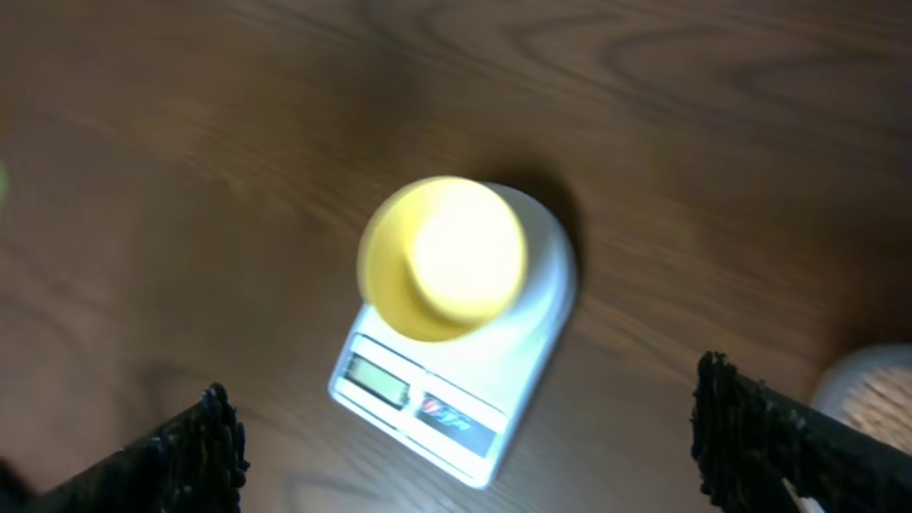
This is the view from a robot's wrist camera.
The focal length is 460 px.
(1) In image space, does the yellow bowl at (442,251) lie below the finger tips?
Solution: No.
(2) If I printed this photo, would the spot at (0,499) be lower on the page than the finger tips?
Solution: Yes.
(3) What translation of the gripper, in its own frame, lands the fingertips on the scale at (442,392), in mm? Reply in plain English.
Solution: It's 9 mm left, 176 mm down and 211 mm forward.
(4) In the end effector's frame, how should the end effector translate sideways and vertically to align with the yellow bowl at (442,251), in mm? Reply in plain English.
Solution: Move 9 mm left and 79 mm down.
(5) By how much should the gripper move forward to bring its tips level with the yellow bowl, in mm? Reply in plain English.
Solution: Roughly 263 mm.
